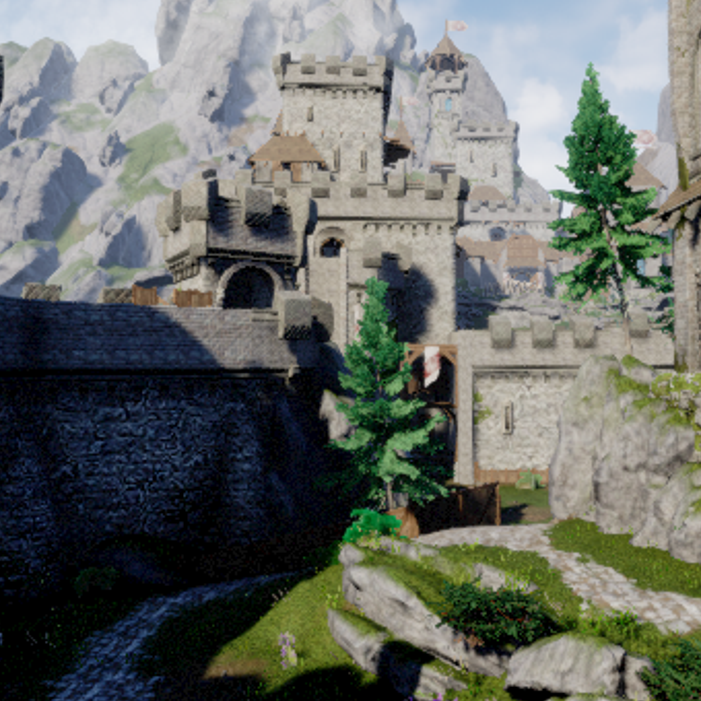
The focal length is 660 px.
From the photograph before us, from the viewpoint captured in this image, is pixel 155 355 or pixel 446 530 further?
pixel 155 355

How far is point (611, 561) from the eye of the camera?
1801 centimetres

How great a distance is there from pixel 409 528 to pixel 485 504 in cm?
530

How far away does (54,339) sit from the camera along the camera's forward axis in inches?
1020

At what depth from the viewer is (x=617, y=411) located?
23.9 m

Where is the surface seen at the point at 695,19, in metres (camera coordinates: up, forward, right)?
(11.16, 20.78, 11.67)

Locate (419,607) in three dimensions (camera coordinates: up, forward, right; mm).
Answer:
(-6042, 15668, 1712)

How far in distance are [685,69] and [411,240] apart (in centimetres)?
3221

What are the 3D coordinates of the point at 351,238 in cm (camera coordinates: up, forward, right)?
(907, 5294, 34)

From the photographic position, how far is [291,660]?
704 inches

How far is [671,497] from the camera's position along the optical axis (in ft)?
61.7

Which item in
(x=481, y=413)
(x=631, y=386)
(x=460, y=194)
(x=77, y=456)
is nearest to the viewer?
(x=631, y=386)

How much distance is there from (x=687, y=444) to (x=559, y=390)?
26924 millimetres

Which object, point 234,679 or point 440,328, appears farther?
point 440,328

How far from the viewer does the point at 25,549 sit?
958 inches

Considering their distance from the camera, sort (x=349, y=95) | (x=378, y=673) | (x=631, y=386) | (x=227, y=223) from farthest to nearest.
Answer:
(x=349, y=95)
(x=227, y=223)
(x=631, y=386)
(x=378, y=673)

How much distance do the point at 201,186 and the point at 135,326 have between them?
348 inches

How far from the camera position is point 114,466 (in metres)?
27.3

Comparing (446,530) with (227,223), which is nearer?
(446,530)

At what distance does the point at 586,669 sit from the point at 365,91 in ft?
204

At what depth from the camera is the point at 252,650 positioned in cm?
1911

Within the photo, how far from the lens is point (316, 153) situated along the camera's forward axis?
63661 mm

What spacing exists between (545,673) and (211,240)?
25.9m
